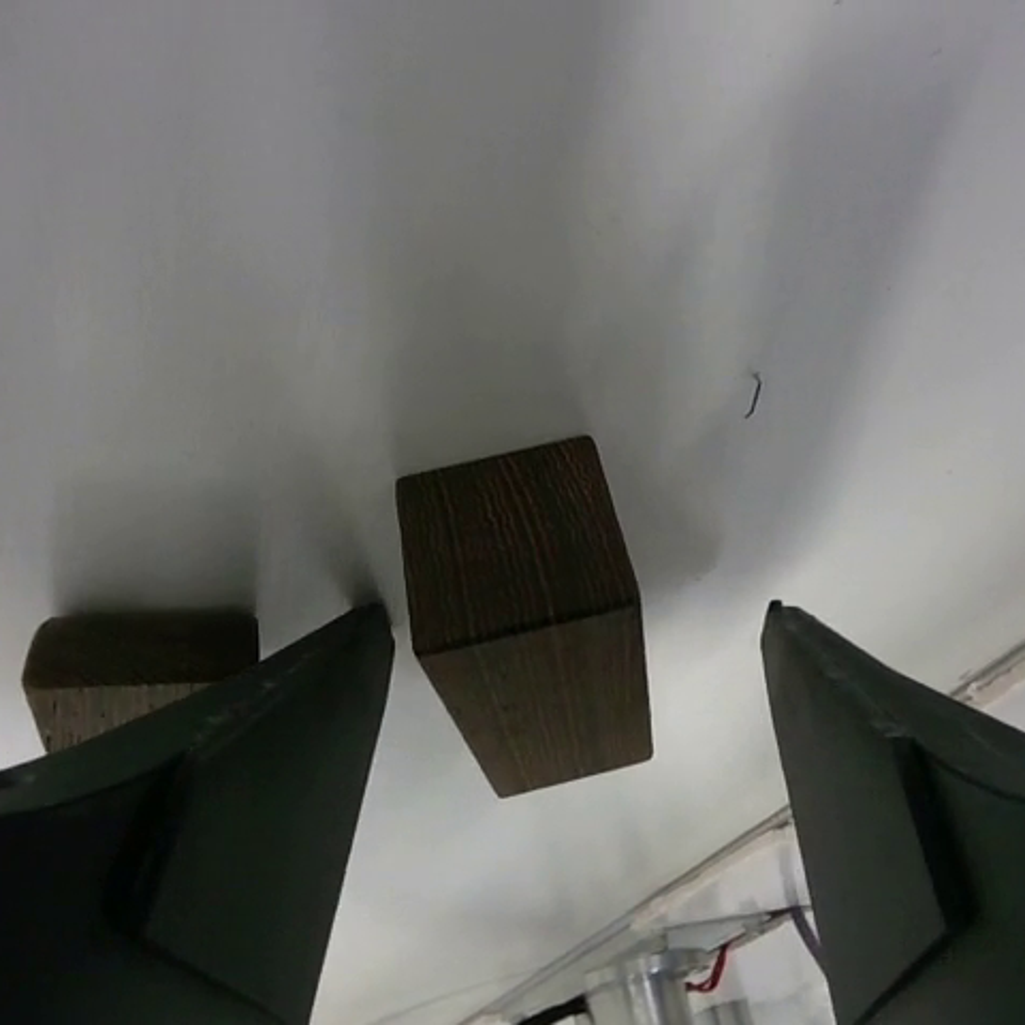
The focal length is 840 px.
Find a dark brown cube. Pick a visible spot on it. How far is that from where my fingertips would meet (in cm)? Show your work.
Where the fingertips would meet: at (570, 618), depth ≈ 14.9 cm
Dark brown cube: at (522, 586), depth ≈ 11.0 cm
Forward = object depth - fingertip depth = 11.0 - 14.9 = -3.9 cm
Right of the fingertips ≈ -0.5 cm
Down from the fingertips ≈ -0.9 cm
Distance = √(forward² + right² + down²) = √((-3.9)² + (-0.5)² + (-0.9)²) = 4.0 cm
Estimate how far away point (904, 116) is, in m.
0.09
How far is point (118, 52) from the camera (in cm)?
7.0
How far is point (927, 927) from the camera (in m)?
0.07
